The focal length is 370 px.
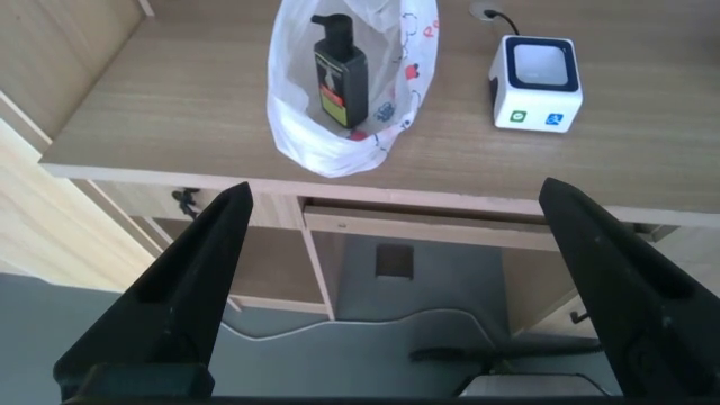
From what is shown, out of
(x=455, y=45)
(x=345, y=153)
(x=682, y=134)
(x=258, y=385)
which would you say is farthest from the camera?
(x=258, y=385)

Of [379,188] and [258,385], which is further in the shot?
[258,385]

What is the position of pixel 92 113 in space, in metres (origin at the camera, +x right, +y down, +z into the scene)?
(-0.354, -0.131, 0.501)

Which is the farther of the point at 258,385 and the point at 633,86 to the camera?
the point at 258,385

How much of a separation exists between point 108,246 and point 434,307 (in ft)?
2.612

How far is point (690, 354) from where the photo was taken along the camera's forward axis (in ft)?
0.219

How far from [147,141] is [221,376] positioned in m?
0.730

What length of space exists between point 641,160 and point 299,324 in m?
0.858

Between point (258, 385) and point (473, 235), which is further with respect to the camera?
point (258, 385)

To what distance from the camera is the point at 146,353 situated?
0.070m

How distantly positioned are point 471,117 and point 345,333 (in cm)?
72.3

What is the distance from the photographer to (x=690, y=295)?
0.078 metres

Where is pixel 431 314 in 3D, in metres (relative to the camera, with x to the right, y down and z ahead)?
(0.203, 0.286, 1.044)

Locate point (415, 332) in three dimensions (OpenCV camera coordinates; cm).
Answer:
(15.5, 32.8, 101.9)

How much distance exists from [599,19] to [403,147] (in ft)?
1.437

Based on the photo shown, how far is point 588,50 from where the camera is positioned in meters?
0.564

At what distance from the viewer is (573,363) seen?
38.33 inches

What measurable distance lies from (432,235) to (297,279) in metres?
0.530

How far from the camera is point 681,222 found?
0.416m

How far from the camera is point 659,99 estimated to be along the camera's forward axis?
0.500 meters

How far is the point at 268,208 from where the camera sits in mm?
518

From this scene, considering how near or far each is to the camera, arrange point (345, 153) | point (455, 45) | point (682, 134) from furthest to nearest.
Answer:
point (455, 45), point (682, 134), point (345, 153)

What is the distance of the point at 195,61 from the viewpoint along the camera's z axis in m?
0.559
